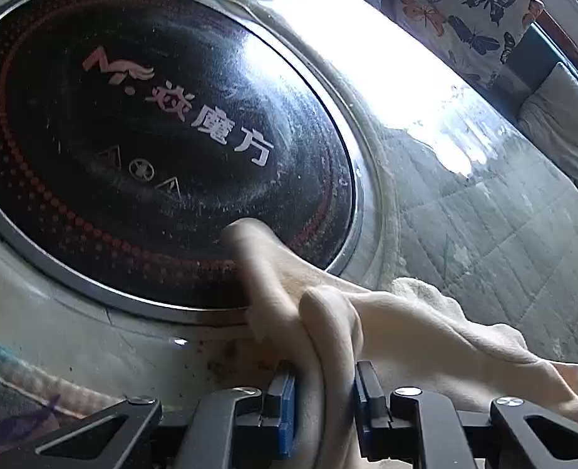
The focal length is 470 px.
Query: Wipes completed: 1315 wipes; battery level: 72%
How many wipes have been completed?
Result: 1315 wipes
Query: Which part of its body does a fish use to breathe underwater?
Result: Its gills
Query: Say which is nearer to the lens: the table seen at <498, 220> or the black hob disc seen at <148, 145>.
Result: the black hob disc
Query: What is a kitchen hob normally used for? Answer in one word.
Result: Cooking
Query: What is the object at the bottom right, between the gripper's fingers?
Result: A cream cloth
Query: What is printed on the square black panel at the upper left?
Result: The panel is round, with Chinese characters on it
